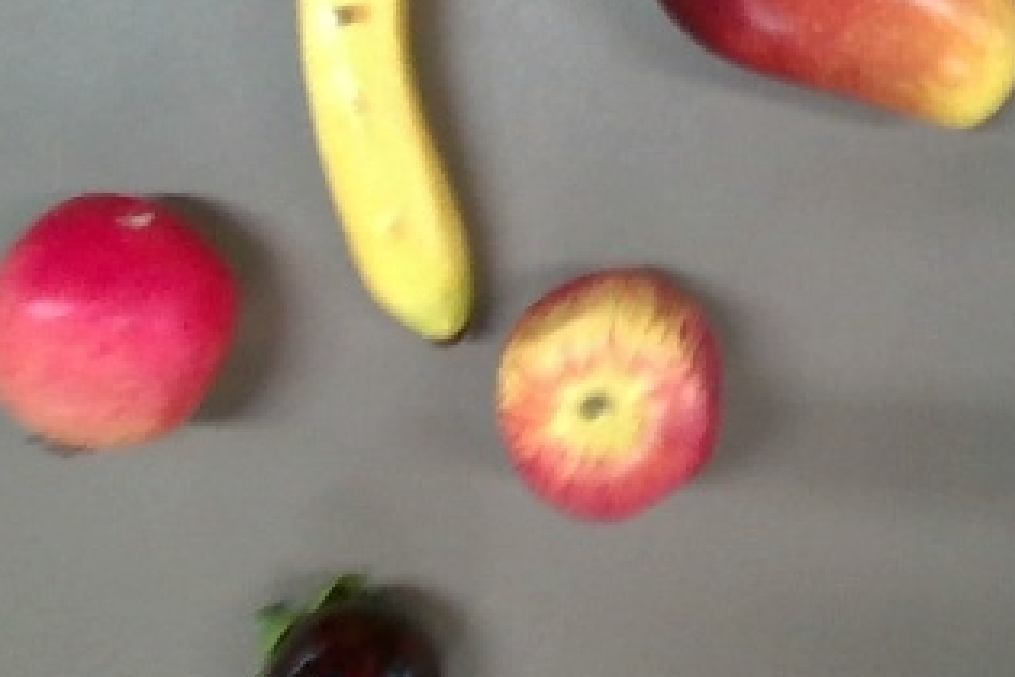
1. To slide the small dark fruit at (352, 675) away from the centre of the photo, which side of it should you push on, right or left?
right
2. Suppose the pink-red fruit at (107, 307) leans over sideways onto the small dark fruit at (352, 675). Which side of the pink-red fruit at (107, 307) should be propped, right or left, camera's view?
right
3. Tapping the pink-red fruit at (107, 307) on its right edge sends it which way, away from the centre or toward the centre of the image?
away from the centre
